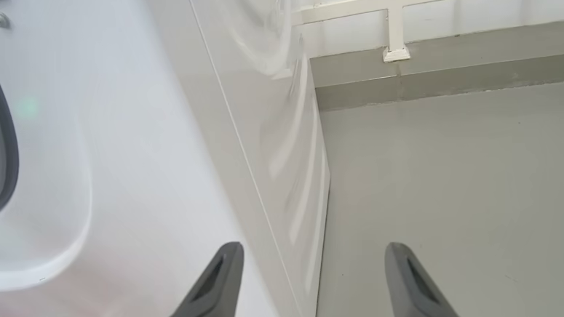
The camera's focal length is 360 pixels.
Question: How far does the camera sit from the grey kerb located at (x=529, y=57)?
Answer: 33.6 in or so.

Question: Under 70 in from the camera, the spot at (x=309, y=25)?
Answer: Yes.

Question: The spot at (x=401, y=156) — depth?
Answer: Approximately 29.7 in.

Question: Give me the depth of the spot at (x=291, y=17).
Answer: The camera is 20.2 in from the spot at (x=291, y=17).

Question: the spot at (x=306, y=129) or the spot at (x=442, y=180) nearer to camera
Answer: Going with the spot at (x=306, y=129).

Question: At what distance from the camera does the spot at (x=189, y=48) appear?
Answer: Somewhere near 8.5 in.

Question: What depth does the camera see the spot at (x=110, y=35) at?
Answer: About 7.5 in.

Question: Can you estimate how far the grey kerb located at (x=529, y=57) is from the spot at (x=309, y=25)?
Answer: Around 22.8 in, point to point.

